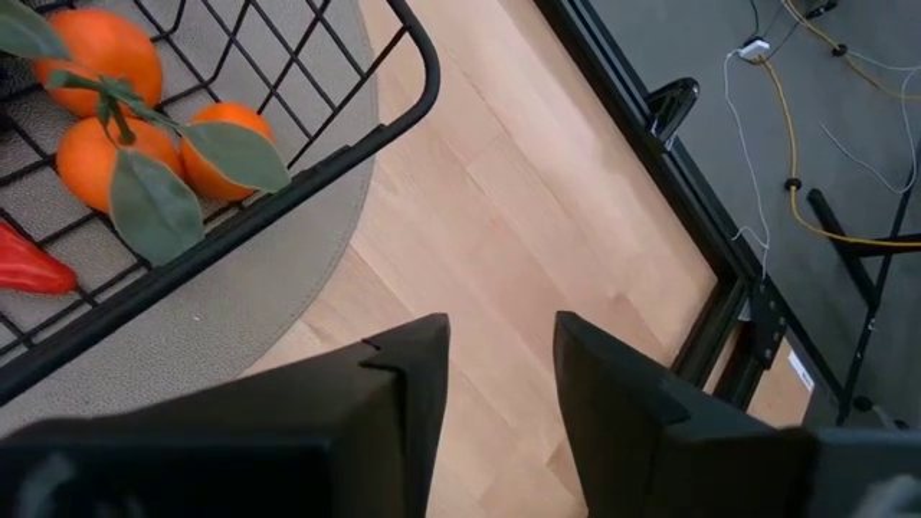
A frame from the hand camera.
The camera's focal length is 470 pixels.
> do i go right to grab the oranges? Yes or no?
no
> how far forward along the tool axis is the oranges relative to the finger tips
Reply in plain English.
The oranges lie ahead of the gripper tips, along the gripper axis, by 124 mm.
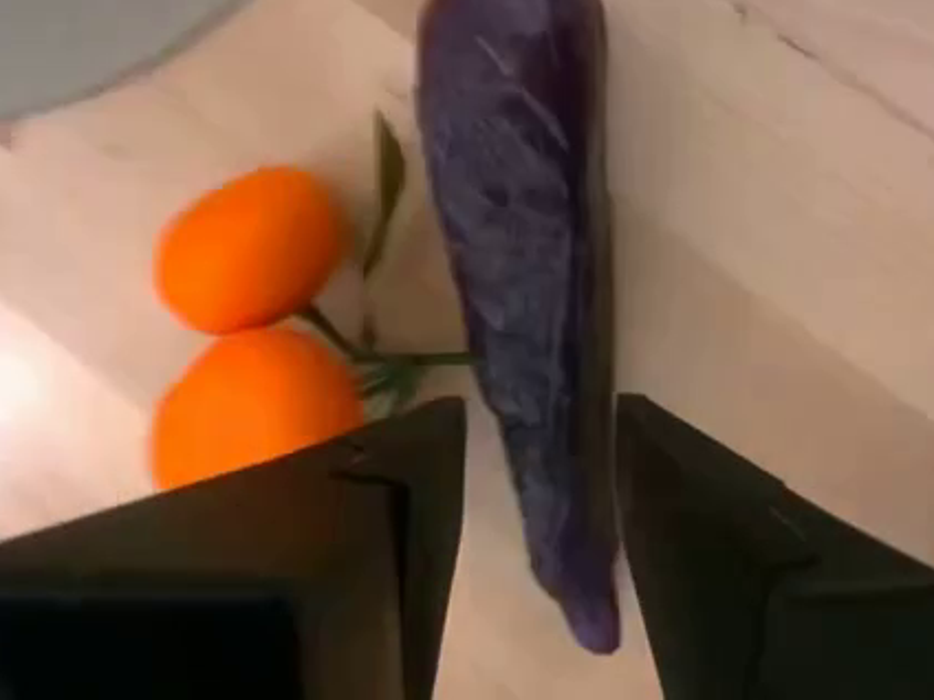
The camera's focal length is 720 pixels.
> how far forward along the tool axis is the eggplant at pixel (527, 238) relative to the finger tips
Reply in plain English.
The eggplant at pixel (527, 238) lies ahead of the gripper tips, along the gripper axis, by 26 mm.
